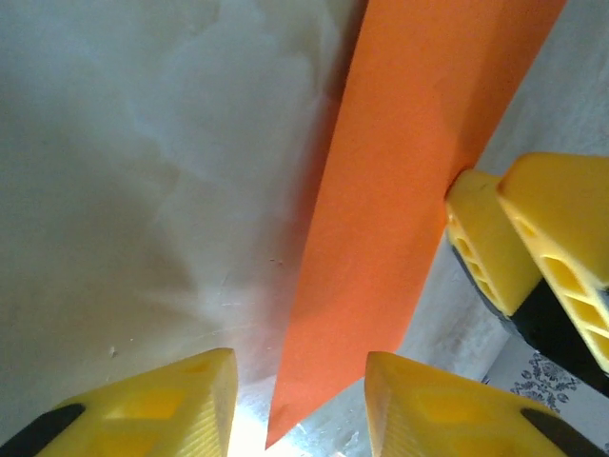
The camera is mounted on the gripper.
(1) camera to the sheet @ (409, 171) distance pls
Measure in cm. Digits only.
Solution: 11.8
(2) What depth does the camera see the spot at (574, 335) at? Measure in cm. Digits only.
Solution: 14.5
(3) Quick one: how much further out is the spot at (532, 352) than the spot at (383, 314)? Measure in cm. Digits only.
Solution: 44.7
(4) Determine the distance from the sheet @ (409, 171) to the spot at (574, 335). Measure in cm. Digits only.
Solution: 9.8
